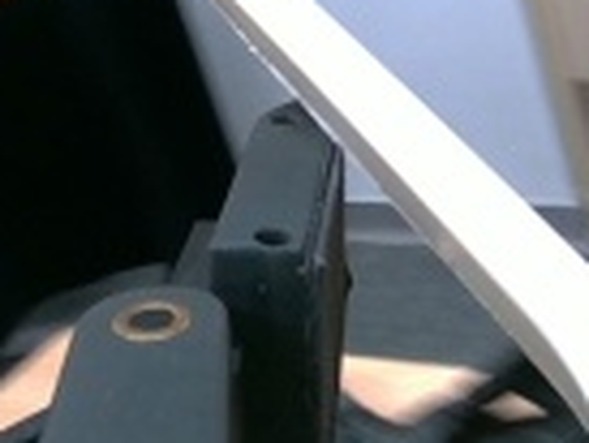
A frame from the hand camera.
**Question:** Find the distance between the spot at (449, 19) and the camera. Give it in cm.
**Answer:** 168.7 cm

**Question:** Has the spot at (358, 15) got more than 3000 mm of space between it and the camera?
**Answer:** no

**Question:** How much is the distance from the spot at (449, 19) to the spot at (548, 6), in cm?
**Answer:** 19.3 cm

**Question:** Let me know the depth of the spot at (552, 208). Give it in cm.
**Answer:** 179.9 cm

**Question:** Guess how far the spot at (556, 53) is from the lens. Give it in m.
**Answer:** 1.613 m

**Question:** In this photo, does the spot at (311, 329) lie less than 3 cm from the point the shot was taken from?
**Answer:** no

